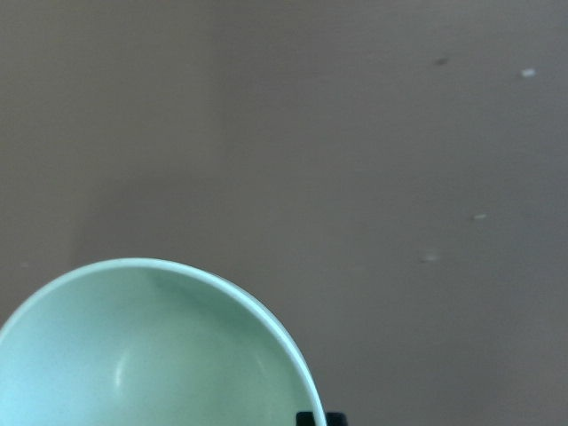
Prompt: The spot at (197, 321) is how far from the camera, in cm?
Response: 18.6 centimetres.

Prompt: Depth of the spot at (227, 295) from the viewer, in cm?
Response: 18.9 centimetres.

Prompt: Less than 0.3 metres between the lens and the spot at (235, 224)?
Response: Yes.

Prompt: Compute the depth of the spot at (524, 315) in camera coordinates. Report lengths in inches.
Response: 7.1 inches.

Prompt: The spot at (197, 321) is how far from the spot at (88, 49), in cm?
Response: 15.5 centimetres.

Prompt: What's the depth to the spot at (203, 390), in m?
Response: 0.184 metres.

